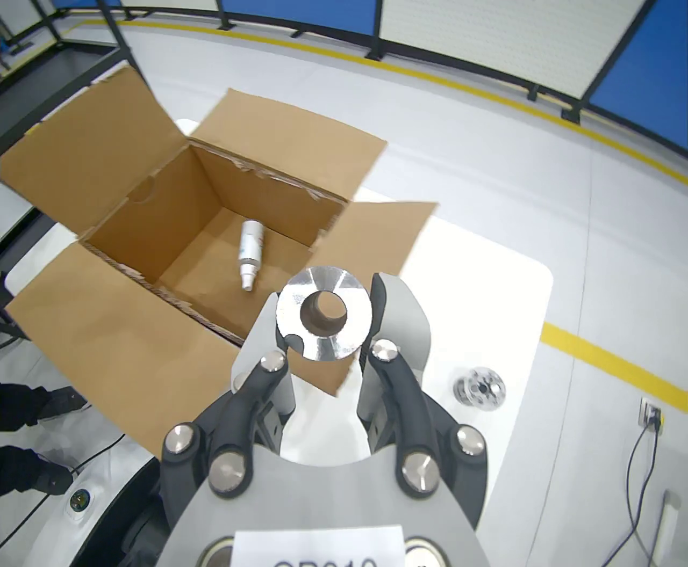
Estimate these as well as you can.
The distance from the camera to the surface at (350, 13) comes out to 1.77 m.
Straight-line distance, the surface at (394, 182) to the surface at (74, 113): 1.36 m.
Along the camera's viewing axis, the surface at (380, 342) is 0.09 m out.
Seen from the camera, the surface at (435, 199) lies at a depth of 1.39 m.
